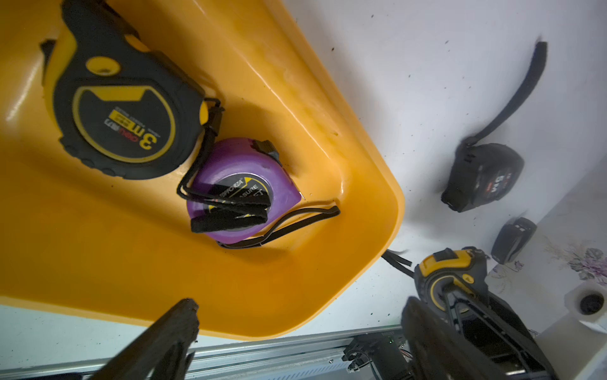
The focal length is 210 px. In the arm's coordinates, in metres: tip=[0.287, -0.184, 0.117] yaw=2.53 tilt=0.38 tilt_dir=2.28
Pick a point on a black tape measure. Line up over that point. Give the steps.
Black tape measure: pixel (127, 106)
Where the gripper would land: (267, 217)
Offset right in the image: about -0.056 m
Offset up in the image: about 0.072 m
Image right, in the arm's axes = (cos(yaw), sin(yaw)) = (cos(2.53), sin(2.53)) = (-0.819, 0.574)
Image up, in the arm's axes = (-sin(yaw), cos(yaw)) = (-0.574, -0.819)
Move = offset right * image right + offset up * image up = -0.056 * (-0.819, 0.574) + 0.072 * (-0.574, -0.819) = (0.005, -0.091) m
Target = tip + move = (0.287, -0.184) + (0.005, -0.091) = (0.292, -0.275) m
Distance to move = sqrt(0.005^2 + (-0.091)^2) = 0.091 m
Lined up already (within 0.02 m)? 0.091 >= 0.02, so no
